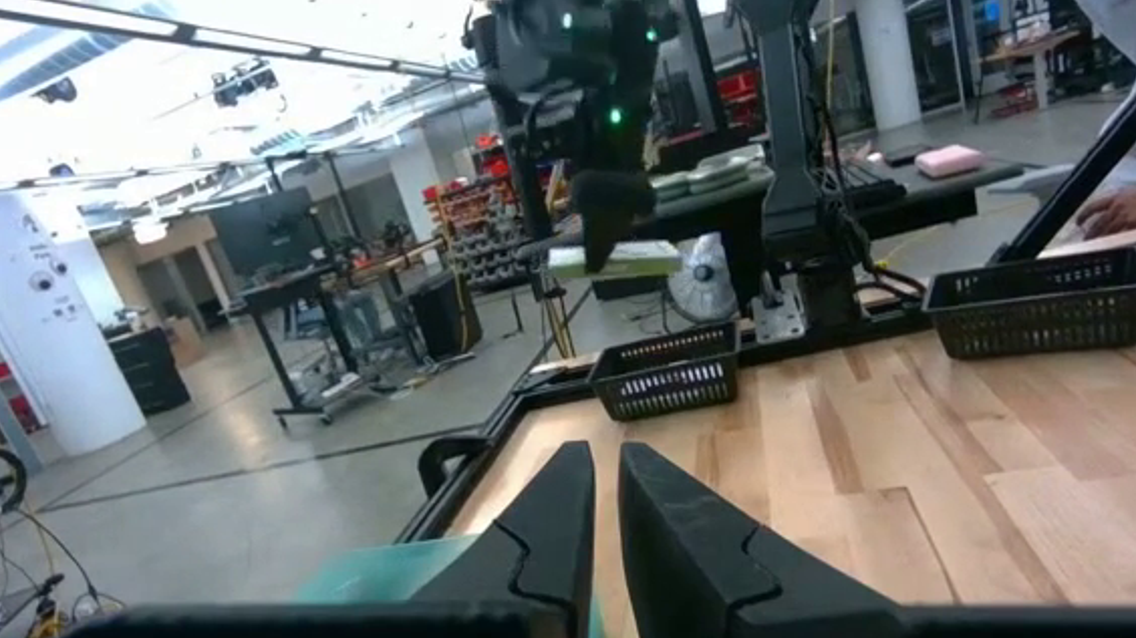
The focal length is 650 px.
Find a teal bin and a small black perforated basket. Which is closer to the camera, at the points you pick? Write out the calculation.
Teal bin: pixel (371, 574), depth ≈ 41.4 cm
Small black perforated basket: pixel (657, 377), depth ≈ 63.3 cm
Compare the depths: 41.4 < 63.3
Closer: teal bin
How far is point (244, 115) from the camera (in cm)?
487.2
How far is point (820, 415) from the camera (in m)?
0.547
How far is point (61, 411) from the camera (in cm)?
455.0
